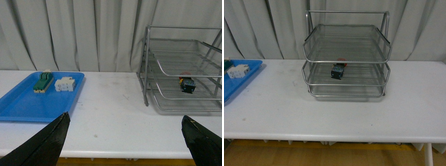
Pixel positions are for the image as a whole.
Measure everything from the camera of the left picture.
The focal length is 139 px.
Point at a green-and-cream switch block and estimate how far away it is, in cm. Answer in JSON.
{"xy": [43, 82], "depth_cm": 59.1}
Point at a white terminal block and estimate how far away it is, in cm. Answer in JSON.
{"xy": [64, 85], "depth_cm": 56.7}
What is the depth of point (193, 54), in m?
0.652
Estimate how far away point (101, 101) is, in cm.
53.9
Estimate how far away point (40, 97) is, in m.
0.555
